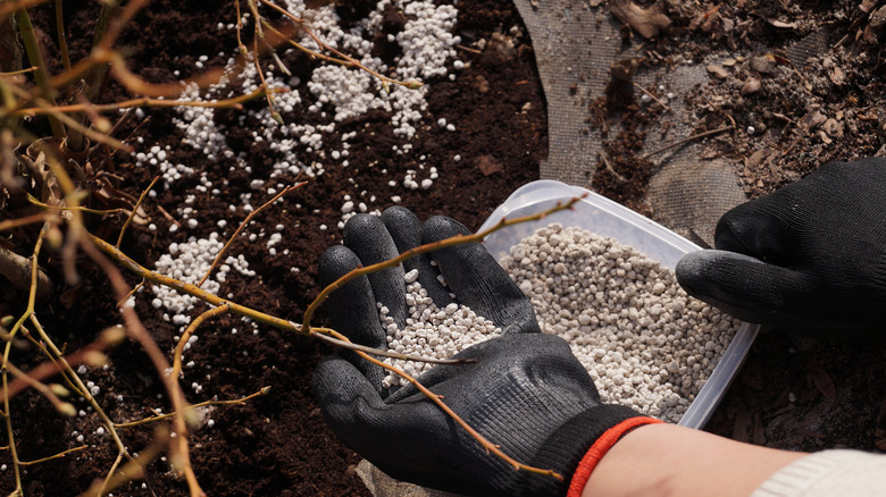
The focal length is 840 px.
<question>Checking: how far is the bare twig seen at (418, 252) from my camera right now in mm?</question>
<answer>around 432 mm</answer>
<question>Can I get the width of the bare twig seen at (418, 252) in mm?</question>
<answer>around 4 mm</answer>
